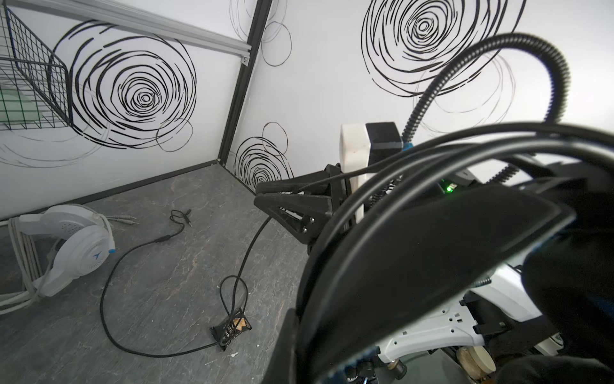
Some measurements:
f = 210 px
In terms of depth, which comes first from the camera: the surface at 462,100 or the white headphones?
The white headphones
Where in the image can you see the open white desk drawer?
Open white desk drawer not visible
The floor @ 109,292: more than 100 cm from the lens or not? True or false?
False
